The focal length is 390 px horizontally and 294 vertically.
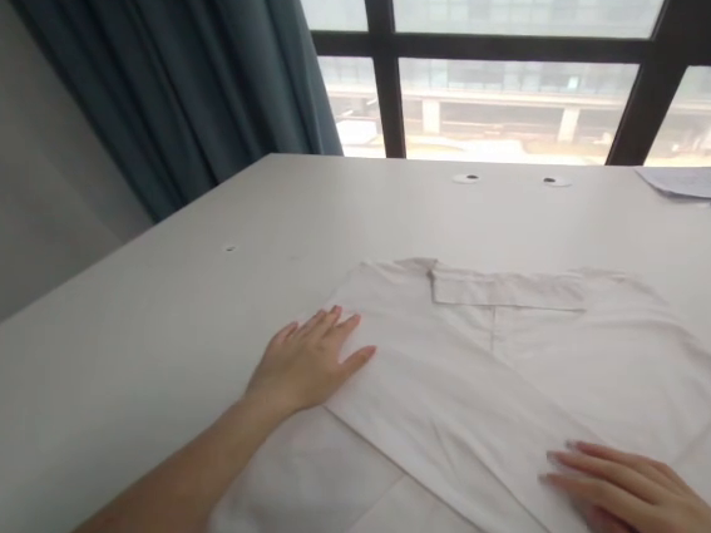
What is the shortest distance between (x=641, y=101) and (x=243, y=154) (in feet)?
3.987

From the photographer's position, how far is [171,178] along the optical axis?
1438 mm

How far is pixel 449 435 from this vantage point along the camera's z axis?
1.029 ft

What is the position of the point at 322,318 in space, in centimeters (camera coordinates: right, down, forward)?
(-3.3, 8.0, 46.2)

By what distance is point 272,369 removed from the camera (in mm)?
379

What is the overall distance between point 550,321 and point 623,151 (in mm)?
1152

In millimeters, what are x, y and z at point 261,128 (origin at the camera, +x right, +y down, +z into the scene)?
(-243, -518, 1289)

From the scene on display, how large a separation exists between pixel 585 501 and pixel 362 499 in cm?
16.4

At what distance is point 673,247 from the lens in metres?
0.531

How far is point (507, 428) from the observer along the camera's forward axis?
0.307 metres

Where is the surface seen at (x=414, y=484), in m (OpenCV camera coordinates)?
(0.044, 0.225, 0.284)

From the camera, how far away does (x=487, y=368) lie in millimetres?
371

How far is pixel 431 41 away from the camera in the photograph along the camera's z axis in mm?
1203

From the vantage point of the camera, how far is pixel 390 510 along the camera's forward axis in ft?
0.893

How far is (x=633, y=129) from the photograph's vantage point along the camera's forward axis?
1.110 metres
